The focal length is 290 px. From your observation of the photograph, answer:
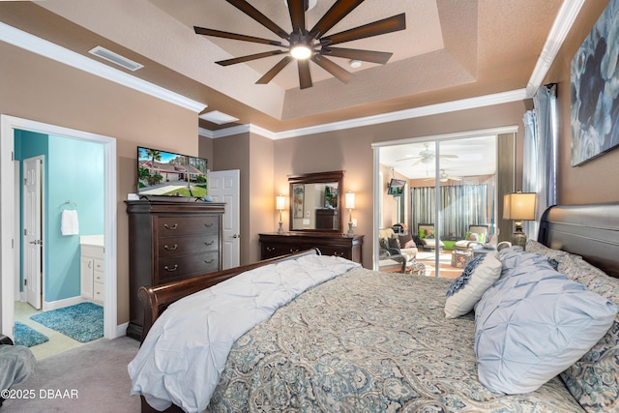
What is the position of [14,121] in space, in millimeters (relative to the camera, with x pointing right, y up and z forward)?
(-2471, 714, 2434)

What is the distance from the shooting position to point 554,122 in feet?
8.21

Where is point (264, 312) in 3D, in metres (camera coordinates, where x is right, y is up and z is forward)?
(-0.24, -0.56, 1.53)

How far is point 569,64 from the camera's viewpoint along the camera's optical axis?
7.16ft

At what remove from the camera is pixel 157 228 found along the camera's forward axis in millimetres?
3000

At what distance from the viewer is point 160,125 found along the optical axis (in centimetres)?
357

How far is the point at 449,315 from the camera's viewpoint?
1591 mm

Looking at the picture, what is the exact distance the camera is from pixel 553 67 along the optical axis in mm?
2619

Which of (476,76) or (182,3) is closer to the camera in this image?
(182,3)

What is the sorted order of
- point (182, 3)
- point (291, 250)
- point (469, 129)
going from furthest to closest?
point (291, 250) → point (469, 129) → point (182, 3)

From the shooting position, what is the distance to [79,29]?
243 centimetres

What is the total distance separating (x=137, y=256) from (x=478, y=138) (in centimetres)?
445

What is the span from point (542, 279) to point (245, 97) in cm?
377

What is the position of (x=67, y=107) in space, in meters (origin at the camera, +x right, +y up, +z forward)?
(-2.31, 0.94, 2.77)

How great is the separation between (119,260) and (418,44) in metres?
4.08

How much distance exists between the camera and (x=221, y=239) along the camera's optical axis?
3744 millimetres

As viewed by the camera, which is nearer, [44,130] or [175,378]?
[175,378]

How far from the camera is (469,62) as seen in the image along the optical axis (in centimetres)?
312

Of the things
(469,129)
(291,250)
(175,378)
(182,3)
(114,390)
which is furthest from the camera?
(291,250)

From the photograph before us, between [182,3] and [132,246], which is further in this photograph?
[132,246]

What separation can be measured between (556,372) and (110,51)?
379 centimetres

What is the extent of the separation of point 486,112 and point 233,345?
415cm

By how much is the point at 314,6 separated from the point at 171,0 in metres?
1.27
